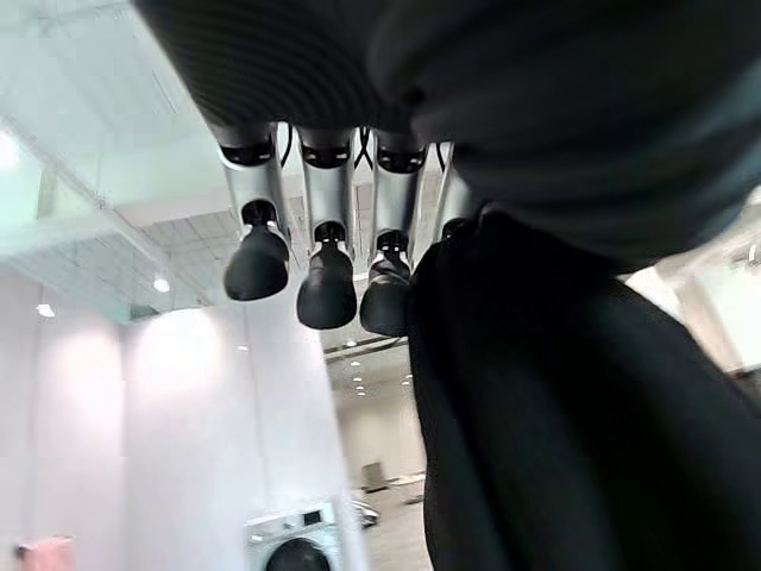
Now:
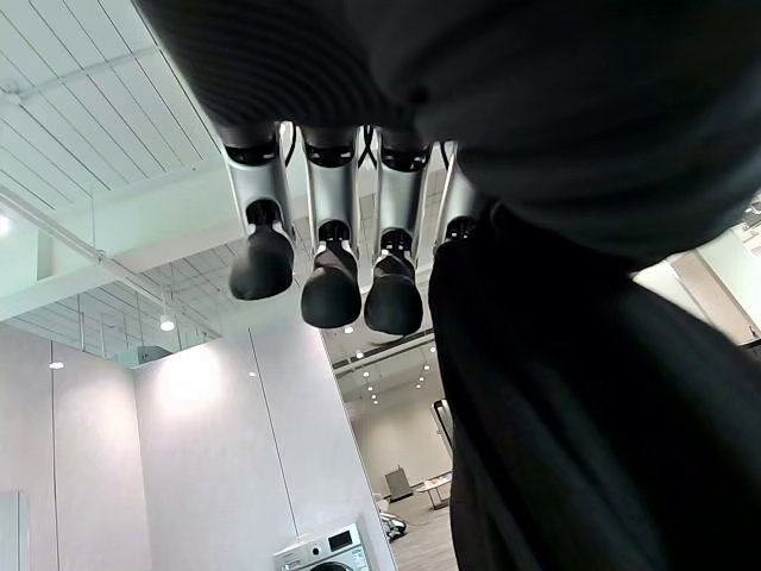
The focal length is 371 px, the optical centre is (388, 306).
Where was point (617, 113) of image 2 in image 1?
on the gripper
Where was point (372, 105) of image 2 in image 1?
on the gripper
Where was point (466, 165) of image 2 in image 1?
on the gripper
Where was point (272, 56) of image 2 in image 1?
on the gripper
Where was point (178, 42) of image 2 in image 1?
on the gripper
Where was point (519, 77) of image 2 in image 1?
on the gripper
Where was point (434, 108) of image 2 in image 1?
on the gripper
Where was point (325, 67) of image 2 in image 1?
on the gripper
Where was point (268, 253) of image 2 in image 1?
on the gripper
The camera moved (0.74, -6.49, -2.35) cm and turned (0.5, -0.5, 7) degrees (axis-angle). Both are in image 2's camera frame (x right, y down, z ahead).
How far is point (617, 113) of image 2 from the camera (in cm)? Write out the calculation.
Same point in image 1: it moves with the camera, so can't triangulate
Depth ~ 5.3 cm
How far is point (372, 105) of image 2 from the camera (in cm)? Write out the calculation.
Same point in image 1: it moves with the camera, so can't triangulate
Depth ~ 7.0 cm
